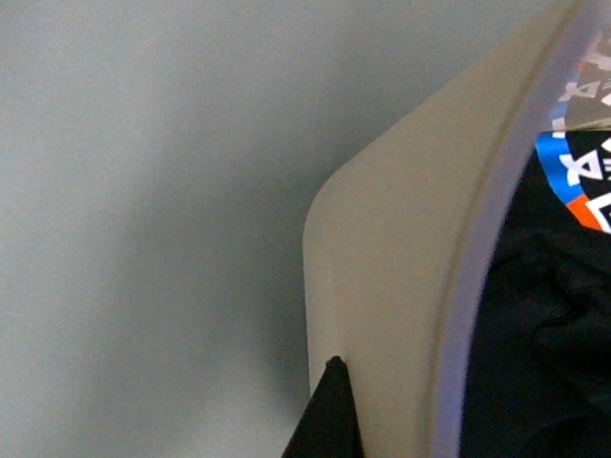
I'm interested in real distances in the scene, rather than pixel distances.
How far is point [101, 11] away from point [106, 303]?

18.4 cm

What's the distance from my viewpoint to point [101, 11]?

34.9 cm

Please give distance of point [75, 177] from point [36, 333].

10.1 cm

